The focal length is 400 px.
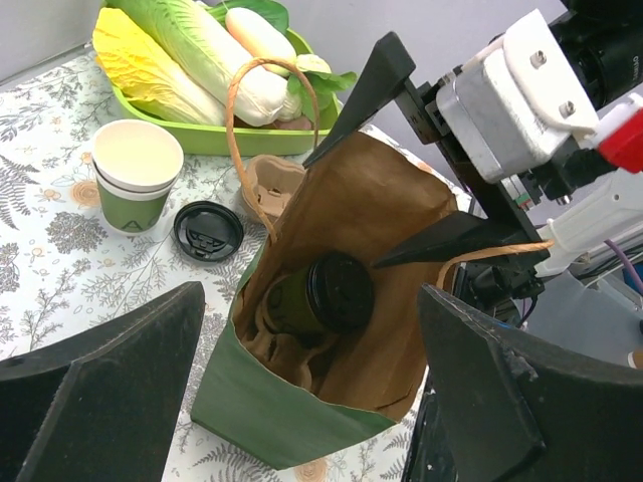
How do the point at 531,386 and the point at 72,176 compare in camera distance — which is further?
the point at 72,176

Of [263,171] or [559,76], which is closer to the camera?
[559,76]

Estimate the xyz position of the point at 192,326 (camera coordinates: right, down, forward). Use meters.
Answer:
(-0.042, 0.029, 0.136)

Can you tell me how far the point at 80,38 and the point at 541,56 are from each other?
0.70 meters

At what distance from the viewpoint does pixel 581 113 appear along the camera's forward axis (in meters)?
0.14

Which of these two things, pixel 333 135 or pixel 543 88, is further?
pixel 333 135

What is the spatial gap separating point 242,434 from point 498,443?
1.094 ft

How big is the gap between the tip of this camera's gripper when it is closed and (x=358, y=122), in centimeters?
13.0

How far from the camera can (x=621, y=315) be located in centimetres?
87.3

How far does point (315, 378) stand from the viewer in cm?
46.0

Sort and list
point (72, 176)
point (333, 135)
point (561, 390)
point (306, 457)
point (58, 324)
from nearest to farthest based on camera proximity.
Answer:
point (561, 390)
point (333, 135)
point (306, 457)
point (58, 324)
point (72, 176)

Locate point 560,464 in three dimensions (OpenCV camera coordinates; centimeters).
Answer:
(4.2, 3.8, 6.6)

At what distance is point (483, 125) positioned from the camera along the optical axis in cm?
14.1

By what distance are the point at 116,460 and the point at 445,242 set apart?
8.08 inches

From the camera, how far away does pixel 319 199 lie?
1.311 ft

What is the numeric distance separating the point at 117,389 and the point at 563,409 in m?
0.09

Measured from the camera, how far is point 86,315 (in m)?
0.42

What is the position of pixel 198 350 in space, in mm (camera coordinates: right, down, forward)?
(-134, 123, 456)

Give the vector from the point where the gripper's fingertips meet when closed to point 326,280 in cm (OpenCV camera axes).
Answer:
(1.4, 1.9, 25.7)

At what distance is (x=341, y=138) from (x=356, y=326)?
219 mm

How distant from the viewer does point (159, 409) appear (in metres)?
0.11

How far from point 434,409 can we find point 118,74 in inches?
24.05

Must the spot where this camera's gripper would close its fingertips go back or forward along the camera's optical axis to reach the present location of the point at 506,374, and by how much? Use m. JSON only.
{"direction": "back", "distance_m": 0.068}

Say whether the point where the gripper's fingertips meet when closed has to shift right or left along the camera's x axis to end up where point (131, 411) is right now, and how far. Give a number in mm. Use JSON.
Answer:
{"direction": "left", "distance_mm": 42}

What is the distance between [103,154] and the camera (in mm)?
391

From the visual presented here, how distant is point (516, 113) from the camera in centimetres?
13.0

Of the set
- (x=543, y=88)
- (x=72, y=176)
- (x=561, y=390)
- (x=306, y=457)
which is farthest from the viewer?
(x=72, y=176)
